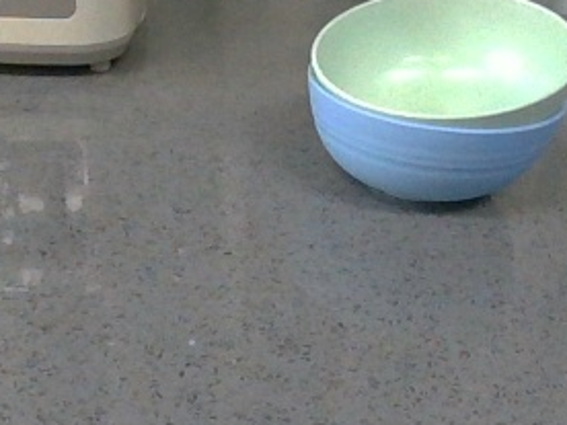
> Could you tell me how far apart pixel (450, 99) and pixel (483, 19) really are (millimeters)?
47 mm
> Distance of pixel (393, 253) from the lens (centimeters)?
39.5 cm
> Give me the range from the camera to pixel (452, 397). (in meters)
0.305 m
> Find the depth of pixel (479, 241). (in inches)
16.2 in
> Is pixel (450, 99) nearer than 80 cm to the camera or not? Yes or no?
yes
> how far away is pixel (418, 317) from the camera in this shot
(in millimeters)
350 mm
